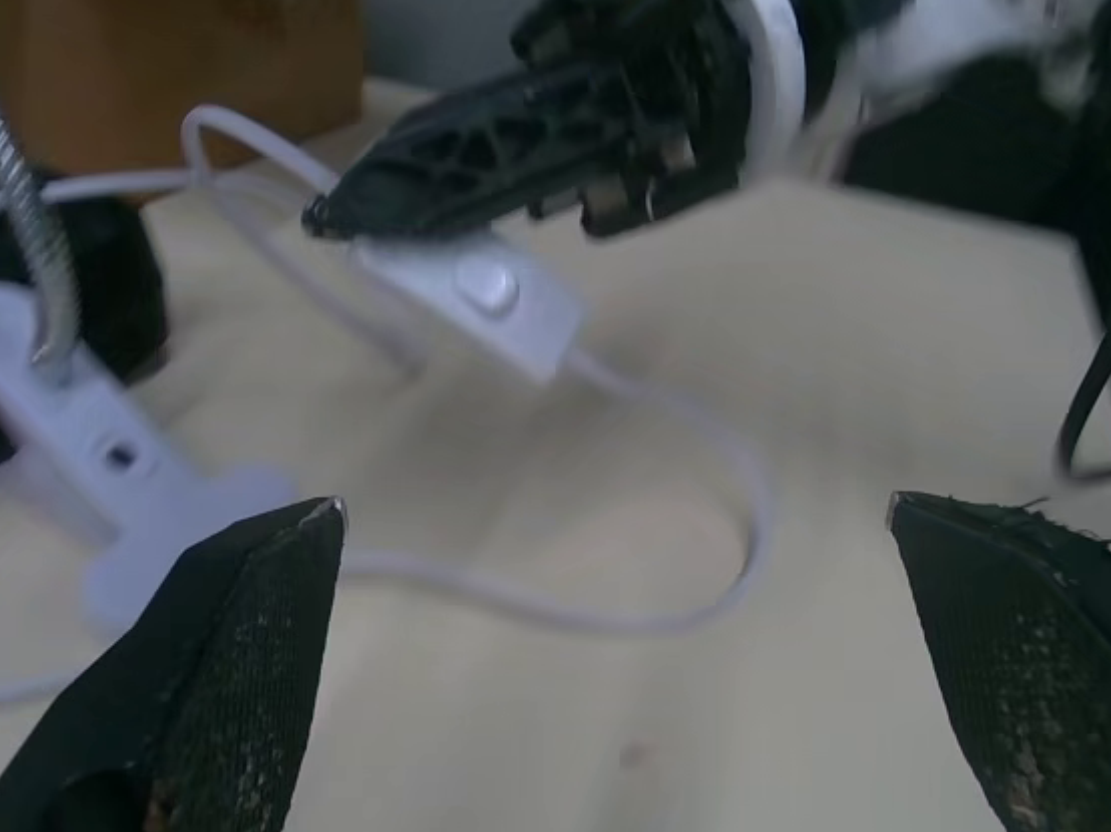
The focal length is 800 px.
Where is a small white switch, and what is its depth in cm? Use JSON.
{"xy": [486, 283], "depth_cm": 19.0}
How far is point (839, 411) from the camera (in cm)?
35.3
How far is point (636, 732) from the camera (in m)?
0.221
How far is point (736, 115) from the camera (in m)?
0.204
